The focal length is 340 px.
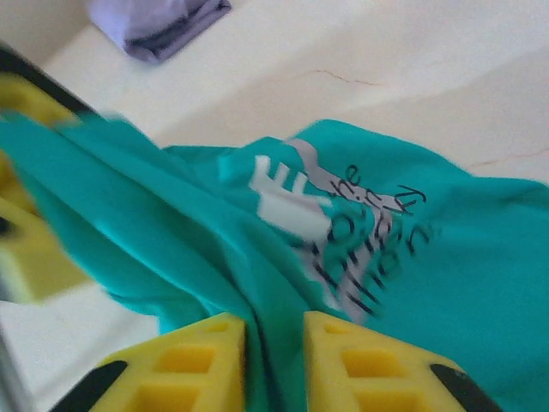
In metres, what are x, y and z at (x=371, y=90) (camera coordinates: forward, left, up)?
(0.324, -0.095, 0.111)

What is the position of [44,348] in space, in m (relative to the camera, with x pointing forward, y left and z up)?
(0.304, 0.208, -0.130)

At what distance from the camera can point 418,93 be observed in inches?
12.11

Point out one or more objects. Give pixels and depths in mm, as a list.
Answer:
- shirt (274, 342): 82 mm

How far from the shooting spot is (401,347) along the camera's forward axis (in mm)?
70

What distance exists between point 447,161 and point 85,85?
1.540ft

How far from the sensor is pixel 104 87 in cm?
45.2

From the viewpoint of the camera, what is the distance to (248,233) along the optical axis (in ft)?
0.288

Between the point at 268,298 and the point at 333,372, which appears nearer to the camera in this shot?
the point at 333,372

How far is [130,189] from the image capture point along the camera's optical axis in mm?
90

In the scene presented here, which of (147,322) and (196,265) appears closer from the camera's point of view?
(196,265)

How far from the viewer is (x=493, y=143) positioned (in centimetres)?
26.8

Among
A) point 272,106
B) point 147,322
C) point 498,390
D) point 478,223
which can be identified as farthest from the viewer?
point 272,106

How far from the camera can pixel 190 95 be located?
1.298ft

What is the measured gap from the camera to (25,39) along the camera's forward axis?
54.2 centimetres

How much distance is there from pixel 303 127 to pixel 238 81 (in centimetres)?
10.9

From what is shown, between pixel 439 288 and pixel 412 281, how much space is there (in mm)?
17

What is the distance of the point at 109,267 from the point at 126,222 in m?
0.014
